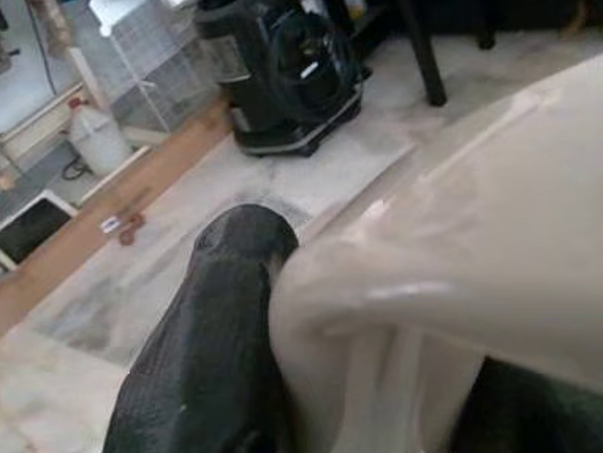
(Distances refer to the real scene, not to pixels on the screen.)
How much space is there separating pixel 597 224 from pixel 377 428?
0.031 meters

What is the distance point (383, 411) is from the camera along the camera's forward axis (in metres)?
0.067

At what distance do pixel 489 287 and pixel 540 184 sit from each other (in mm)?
12

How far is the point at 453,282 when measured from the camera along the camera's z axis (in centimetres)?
6.7

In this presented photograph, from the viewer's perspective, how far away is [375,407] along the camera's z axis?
0.219 feet

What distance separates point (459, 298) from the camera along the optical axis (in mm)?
67

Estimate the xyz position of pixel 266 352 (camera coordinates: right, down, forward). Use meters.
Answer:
(-0.004, 0.012, 0.063)

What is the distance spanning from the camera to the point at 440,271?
6.8 cm

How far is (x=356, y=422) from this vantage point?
0.068 m

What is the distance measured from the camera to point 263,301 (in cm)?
6.9

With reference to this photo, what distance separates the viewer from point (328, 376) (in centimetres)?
6.2

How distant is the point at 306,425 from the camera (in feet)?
0.222

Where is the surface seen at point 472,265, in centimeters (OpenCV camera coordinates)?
(1.8, 0.4, 6.7)

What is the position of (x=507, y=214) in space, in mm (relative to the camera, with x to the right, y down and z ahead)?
(21, -1, 66)
